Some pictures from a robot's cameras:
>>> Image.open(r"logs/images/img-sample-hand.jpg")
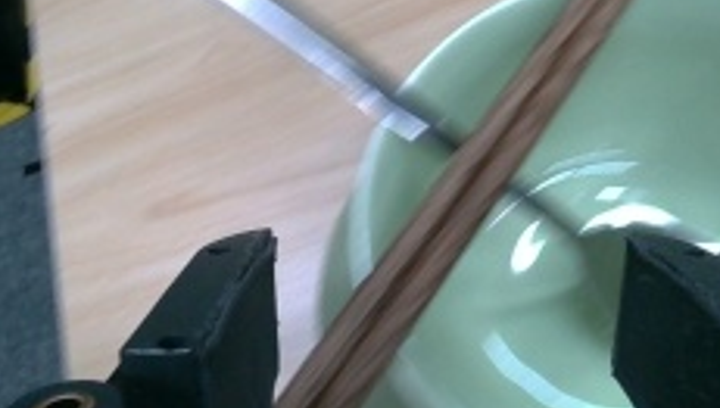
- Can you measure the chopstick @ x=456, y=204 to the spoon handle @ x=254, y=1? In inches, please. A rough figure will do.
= 2
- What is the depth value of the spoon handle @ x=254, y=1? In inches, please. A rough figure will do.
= 6
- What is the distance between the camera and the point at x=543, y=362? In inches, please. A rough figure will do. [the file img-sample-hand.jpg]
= 7
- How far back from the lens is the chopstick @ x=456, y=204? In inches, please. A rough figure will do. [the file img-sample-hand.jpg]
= 6
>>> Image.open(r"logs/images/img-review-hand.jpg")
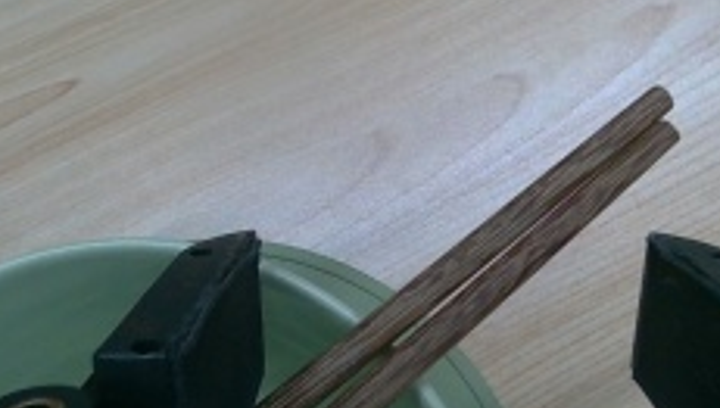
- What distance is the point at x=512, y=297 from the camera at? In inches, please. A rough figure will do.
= 7
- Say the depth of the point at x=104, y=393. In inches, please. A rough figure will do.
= 3
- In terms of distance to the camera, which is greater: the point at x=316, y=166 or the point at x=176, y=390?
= point at x=316, y=166
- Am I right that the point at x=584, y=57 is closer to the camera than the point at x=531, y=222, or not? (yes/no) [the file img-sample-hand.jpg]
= yes
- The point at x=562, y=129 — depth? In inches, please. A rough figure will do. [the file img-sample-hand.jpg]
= 7
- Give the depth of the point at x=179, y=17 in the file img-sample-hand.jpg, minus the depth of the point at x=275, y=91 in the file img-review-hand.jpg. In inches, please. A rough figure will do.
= 3
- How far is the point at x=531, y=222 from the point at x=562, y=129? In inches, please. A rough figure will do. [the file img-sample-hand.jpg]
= 1
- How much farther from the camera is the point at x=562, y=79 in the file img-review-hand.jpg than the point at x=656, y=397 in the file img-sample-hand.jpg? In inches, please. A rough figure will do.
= 4
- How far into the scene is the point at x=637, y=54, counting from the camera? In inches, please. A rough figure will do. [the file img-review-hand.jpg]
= 8
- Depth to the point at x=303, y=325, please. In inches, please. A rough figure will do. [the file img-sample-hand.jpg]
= 8
